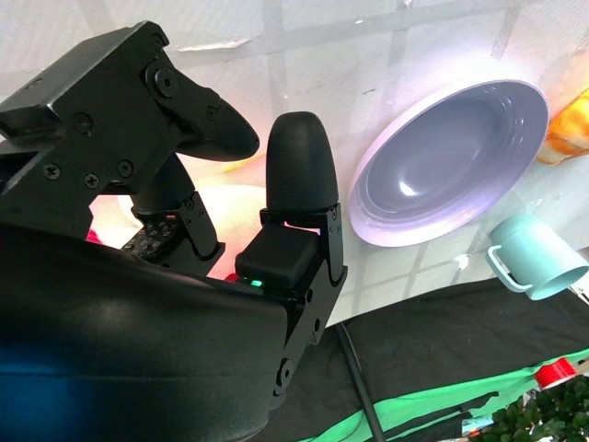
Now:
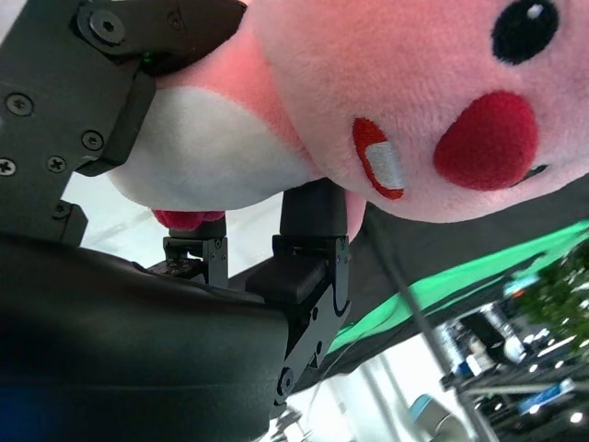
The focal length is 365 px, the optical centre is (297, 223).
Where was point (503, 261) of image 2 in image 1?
[460, 395]
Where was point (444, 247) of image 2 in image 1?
[409, 372]
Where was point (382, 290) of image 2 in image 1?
[349, 405]
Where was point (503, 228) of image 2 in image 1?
[461, 363]
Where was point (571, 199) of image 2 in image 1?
[518, 345]
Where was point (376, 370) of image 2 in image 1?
out of view
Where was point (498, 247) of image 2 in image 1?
[455, 379]
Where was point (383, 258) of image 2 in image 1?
[353, 373]
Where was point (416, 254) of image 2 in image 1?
[383, 375]
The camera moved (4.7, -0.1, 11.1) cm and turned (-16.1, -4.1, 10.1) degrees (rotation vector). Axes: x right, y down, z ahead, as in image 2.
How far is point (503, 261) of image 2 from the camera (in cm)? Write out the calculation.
Same point in image 1: (460, 395)
Lens distortion: small
With the camera's turn undone = (460, 395) rotated by (16.1, 4.1, -10.1) degrees = (497, 255)
Parallax in x = 497 - 503 = -6 px, too small to triangulate
Depth: about 78.0 cm
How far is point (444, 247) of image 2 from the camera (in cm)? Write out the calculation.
Same point in image 1: (409, 372)
Lens distortion: small
With the camera's turn undone = (409, 372) rotated by (16.1, 4.1, -10.1) degrees = (445, 242)
Parallax in y = 242 - 247 = -5 px, too small to triangulate
Depth: about 73.9 cm
